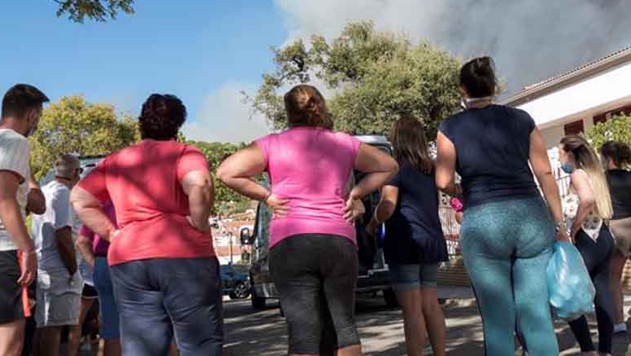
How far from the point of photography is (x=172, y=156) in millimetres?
3827

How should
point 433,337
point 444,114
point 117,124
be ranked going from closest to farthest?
point 433,337 < point 444,114 < point 117,124

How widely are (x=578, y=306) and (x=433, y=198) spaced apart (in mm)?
1718

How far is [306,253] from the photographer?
3600 mm

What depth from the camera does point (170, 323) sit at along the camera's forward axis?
12.5 ft

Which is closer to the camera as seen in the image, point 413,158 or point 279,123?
point 413,158

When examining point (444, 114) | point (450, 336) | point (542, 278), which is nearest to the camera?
point (542, 278)

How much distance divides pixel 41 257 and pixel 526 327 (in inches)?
157

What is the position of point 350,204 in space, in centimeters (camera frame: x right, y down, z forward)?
(19, 14, 382)

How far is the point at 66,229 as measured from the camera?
222 inches

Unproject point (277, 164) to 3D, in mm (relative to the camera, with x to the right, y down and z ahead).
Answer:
(-197, -73, 3738)

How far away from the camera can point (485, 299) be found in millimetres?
3528

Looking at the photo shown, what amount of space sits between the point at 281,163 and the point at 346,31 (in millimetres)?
28957

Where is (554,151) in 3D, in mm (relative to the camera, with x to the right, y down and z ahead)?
(8283, -901, 23631)

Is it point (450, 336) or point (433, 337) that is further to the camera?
point (450, 336)

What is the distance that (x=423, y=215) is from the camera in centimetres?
488

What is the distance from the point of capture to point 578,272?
136 inches

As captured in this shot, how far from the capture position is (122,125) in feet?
129

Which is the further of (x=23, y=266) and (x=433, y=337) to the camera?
(x=433, y=337)

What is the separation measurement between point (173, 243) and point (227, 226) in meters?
52.5

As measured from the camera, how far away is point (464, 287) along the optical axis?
43.0ft

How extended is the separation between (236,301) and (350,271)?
1762cm

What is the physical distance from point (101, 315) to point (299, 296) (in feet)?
5.70
